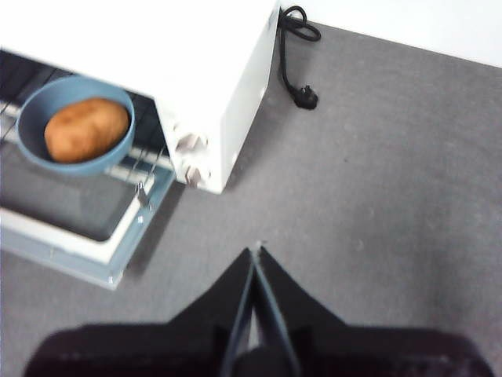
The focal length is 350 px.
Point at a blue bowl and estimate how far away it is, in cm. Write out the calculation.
Location: (67, 90)
Endpoints: (20, 112), (131, 140)
Apparent size = sqrt((131 - 20)**2 + (140 - 112)**2) = 114 px
Actual size ~ 12.1 cm
Distance = focal length * actual size / apparent size = 350 * 12.1 / 114 = 37.1 cm
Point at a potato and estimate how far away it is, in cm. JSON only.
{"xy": [88, 127], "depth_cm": 37.1}
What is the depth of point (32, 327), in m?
0.41
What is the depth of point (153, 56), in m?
0.34
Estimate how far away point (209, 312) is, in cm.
8.3
